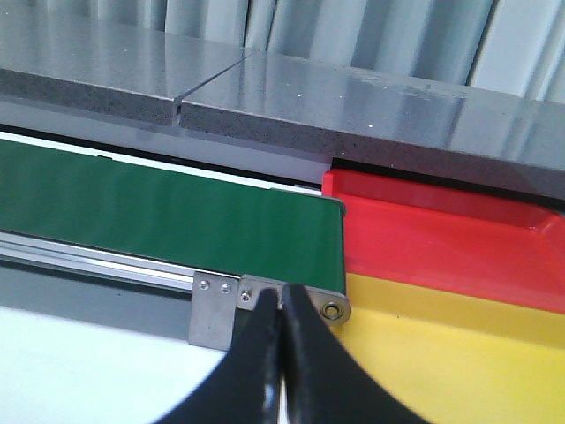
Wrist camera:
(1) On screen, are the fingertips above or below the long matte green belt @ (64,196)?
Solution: below
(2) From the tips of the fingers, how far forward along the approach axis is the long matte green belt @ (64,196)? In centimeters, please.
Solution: roughly 25.0 centimeters
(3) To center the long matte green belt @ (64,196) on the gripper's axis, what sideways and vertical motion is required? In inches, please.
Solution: left: 7.4 inches, down: 2.2 inches
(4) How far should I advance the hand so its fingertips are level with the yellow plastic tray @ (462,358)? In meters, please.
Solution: roughly 0.198 meters
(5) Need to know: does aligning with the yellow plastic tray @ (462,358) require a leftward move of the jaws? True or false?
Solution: false
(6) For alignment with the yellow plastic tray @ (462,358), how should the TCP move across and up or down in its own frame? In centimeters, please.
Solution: right: 14.7 centimeters, down: 17.8 centimeters
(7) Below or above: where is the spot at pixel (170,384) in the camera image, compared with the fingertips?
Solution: below
